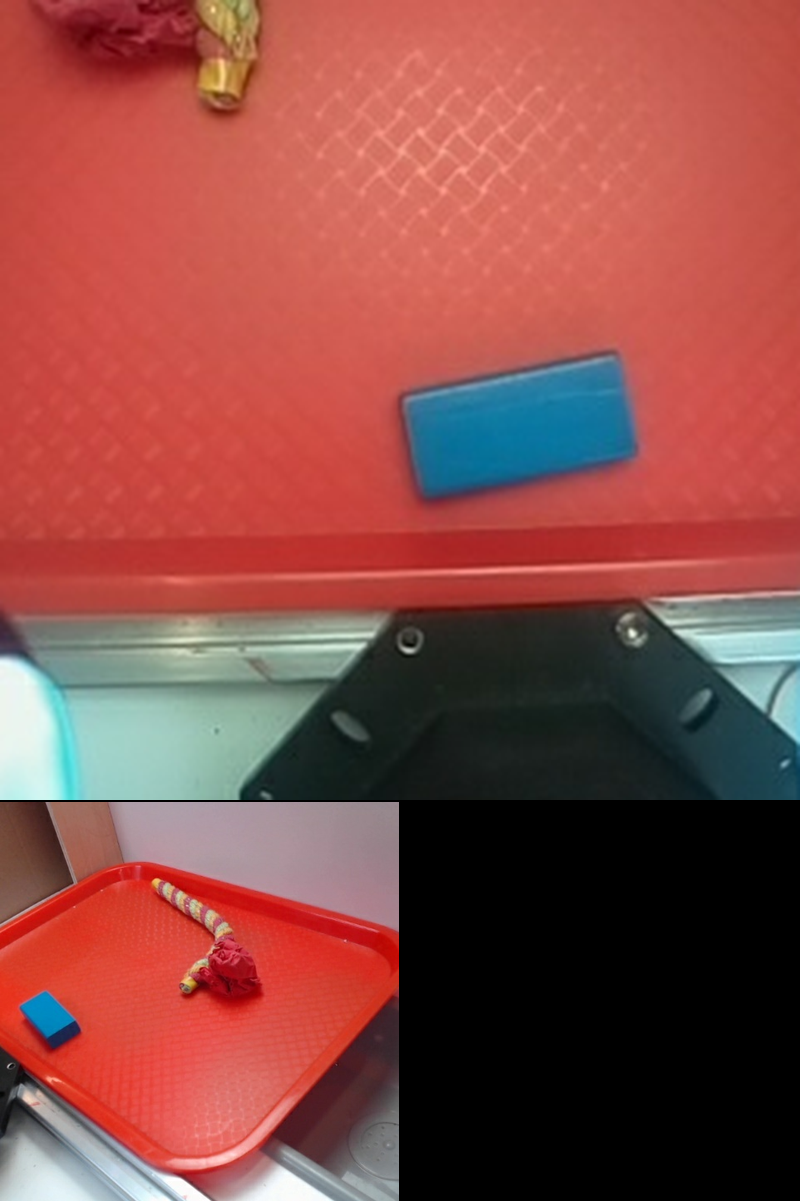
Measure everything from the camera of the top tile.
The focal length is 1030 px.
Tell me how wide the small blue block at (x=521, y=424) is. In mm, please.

About 30 millimeters.

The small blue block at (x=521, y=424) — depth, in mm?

About 283 millimeters.

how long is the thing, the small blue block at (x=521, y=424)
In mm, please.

About 63 millimeters.

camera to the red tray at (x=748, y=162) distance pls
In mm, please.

About 299 millimeters.

